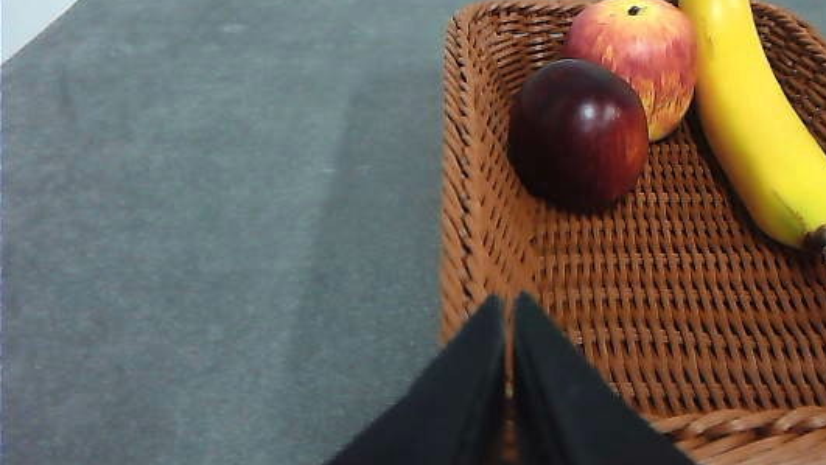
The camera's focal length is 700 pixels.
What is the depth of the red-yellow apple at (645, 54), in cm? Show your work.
Physical size: about 6.9 cm
Opposite edges: (596, 3), (691, 101)
Size in the image = sqrt((691 - 596)^2 + (101 - 3)^2) = 136 px
Depth = focal length * physical size / size in the image = 700 * 6.9 / 136 = 35.5 cm
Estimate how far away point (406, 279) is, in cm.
29.8
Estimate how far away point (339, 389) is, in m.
0.251
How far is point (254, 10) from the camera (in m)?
0.538
